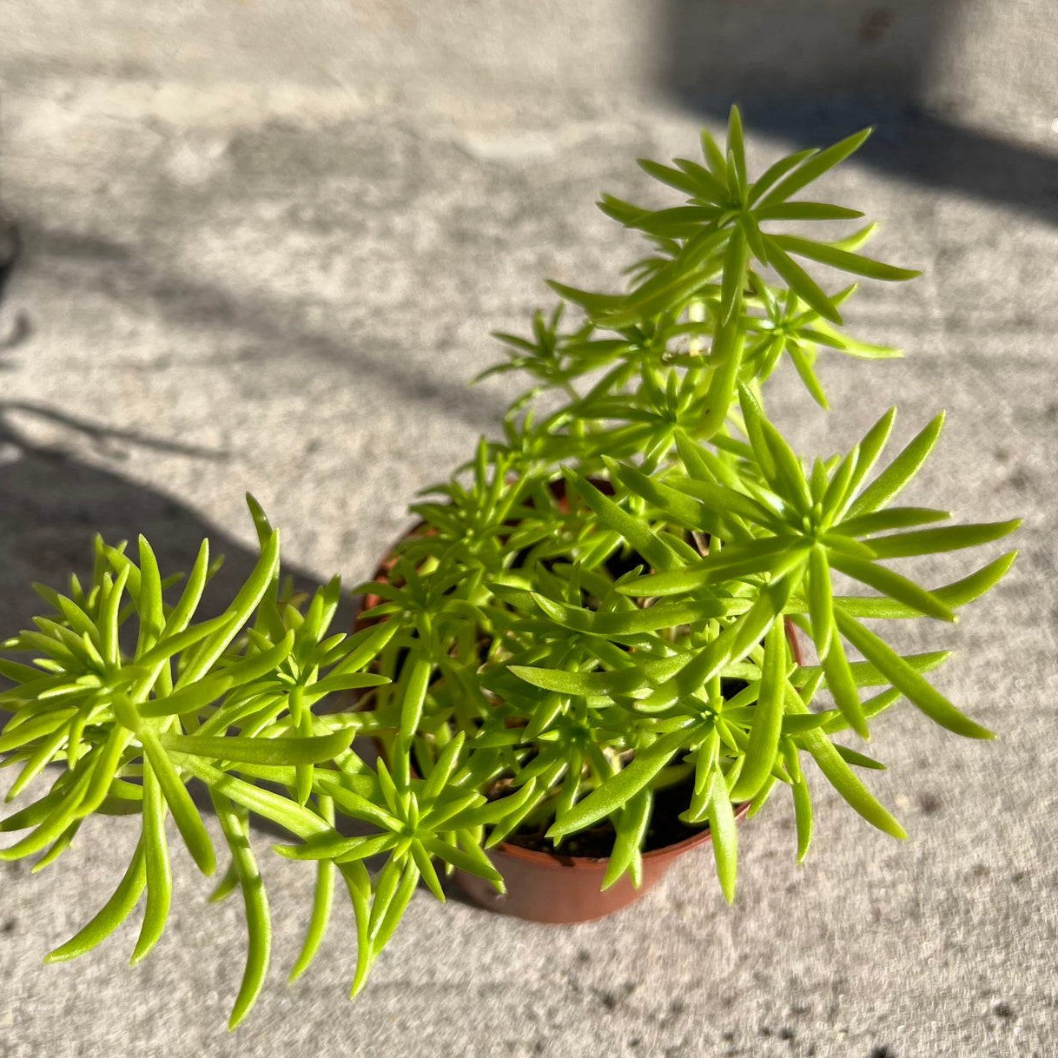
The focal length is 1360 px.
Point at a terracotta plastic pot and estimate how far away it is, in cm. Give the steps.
Location: (567, 881)
Endpoints: (462, 890), (748, 808)
Size in pixels = √((748 − 462)² + (890 − 808)²) = 298 px
Physical size ≈ 7.0 cm
Distance = focal length × physical size / size in pixels = 1360 × 7.0 / 298 = 31.9 cm
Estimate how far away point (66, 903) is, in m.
0.354
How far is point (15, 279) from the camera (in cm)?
45.7
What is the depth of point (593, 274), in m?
0.466
